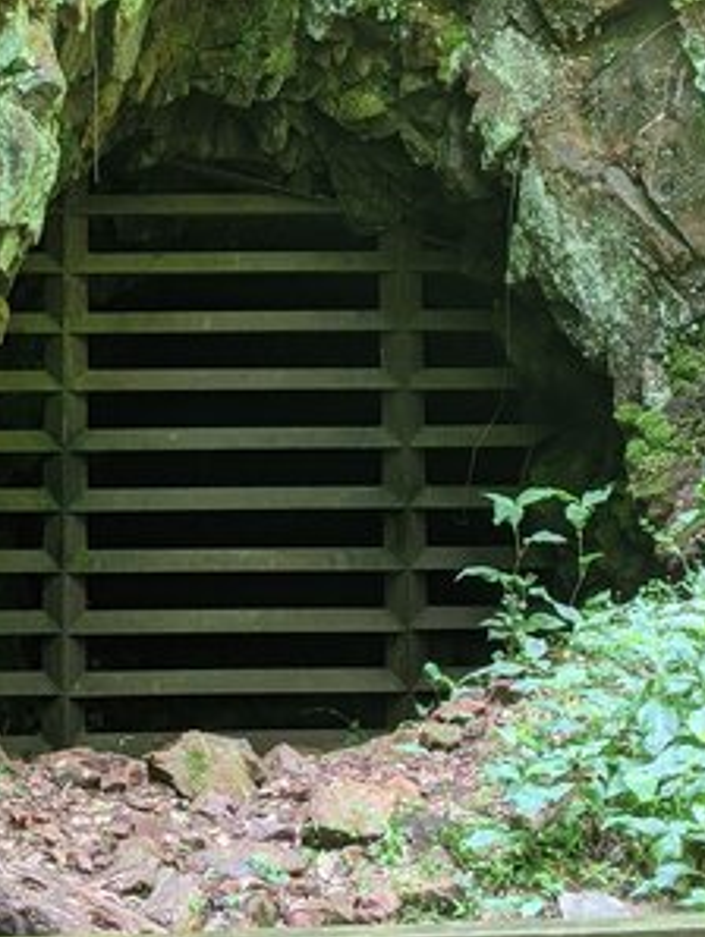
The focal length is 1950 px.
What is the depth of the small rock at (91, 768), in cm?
545.3
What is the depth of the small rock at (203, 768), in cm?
531.6
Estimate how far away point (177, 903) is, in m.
3.76
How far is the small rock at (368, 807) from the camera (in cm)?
427.7
